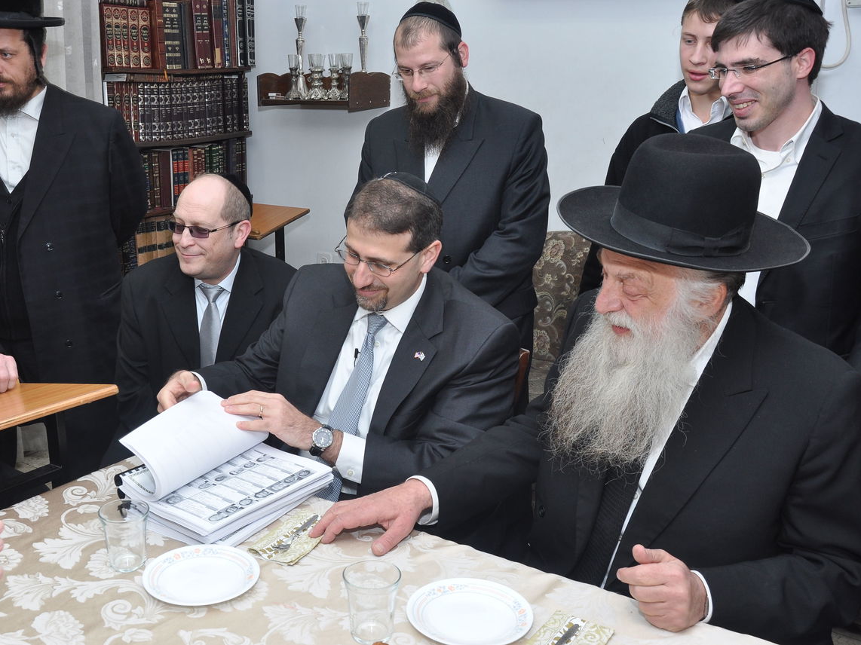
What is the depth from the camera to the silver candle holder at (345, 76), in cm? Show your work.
Opposite edges: (345, 53), (345, 100)
Actual size across the view ≈ 17.4 cm
Size in pixels = 100 - 53 = 47 px
Focal length ≈ 910 px
Depth = focal length × actual size / size in pixels = 910 × 17.4 / 47 = 336.9 cm
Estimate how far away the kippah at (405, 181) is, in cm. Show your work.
Opposite edges: (378, 177), (438, 200)
Actual size across the view ≈ 12.9 cm
Size in pixels = √((438 - 378)² + (200 - 177)²) = 64 px
Depth = focal length × actual size / size in pixels = 910 × 12.9 / 64 = 183.4 cm
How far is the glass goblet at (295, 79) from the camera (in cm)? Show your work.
Opposite edges: (295, 54), (295, 100)
Actual size across the view ≈ 18.5 cm
Size in pixels = 100 - 54 = 46 px
Depth = focal length × actual size / size in pixels = 910 × 18.5 / 46 = 366.0 cm
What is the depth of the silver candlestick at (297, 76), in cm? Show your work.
Opposite edges: (296, 54), (296, 100)
Actual size across the view ≈ 18.4 cm
Size in pixels = 100 - 54 = 46 px
Depth = focal length × actual size / size in pixels = 910 × 18.4 / 46 = 364.0 cm
